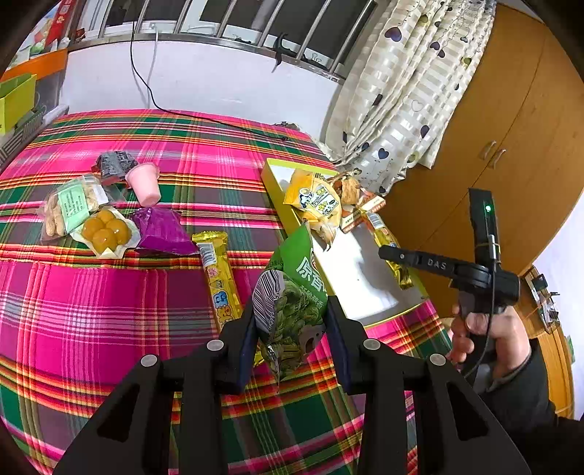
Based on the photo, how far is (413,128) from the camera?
736 mm

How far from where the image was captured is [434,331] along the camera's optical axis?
0.863ft

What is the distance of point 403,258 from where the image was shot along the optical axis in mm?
234

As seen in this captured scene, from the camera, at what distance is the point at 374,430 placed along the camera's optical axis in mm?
41

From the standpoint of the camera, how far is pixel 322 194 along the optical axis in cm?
28.1

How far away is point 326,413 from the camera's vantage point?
0.496 feet

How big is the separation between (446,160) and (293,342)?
1046 millimetres

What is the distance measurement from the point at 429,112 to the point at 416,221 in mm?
506

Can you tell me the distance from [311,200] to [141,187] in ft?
0.68

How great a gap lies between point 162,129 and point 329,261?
0.41 metres

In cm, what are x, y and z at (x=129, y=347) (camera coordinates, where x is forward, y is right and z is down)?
(12.8, -12.5, 7.9)

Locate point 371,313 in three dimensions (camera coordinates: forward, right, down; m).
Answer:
(0.244, 0.096, 0.080)

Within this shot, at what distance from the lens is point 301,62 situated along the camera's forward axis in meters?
0.58

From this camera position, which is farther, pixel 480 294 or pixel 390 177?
pixel 390 177

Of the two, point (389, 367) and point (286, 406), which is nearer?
point (389, 367)

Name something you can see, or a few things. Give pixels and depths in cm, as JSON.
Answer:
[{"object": "green snack bag", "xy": [292, 292], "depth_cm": 9.3}]

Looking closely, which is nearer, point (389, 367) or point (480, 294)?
point (389, 367)

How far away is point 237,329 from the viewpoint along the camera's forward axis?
8.7cm
